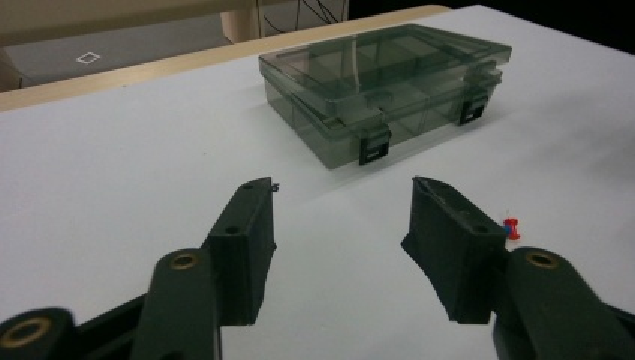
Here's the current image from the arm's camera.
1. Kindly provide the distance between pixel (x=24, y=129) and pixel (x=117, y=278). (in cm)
20.7 centimetres.
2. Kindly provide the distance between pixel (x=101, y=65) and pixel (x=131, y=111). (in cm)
194.3 centimetres.
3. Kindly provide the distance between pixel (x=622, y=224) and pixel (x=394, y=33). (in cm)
27.5 centimetres.
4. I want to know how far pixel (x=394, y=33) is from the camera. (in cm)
36.9 centimetres.
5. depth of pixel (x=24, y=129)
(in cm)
29.5 centimetres.
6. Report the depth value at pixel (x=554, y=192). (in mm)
259 millimetres.
